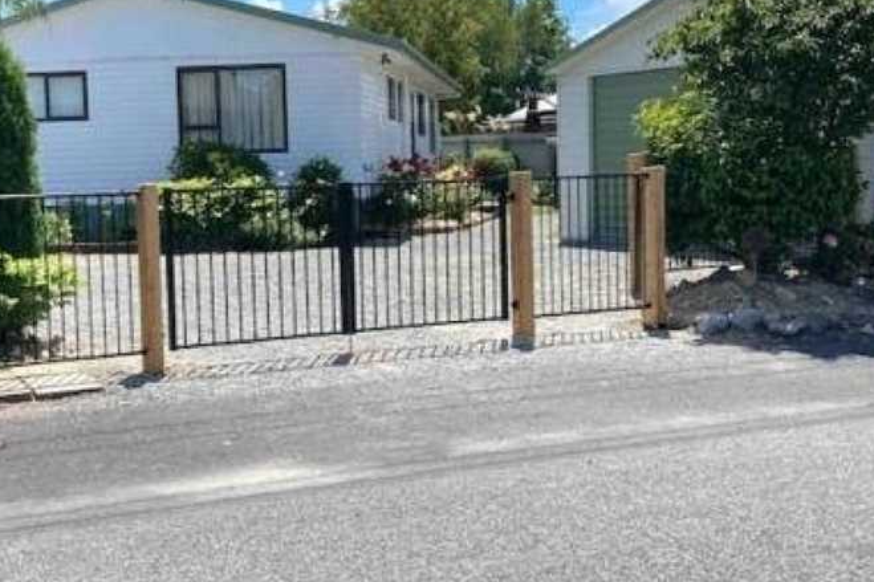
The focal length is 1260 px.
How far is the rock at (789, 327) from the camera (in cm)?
1096.1
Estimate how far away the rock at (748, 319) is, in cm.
1114.8
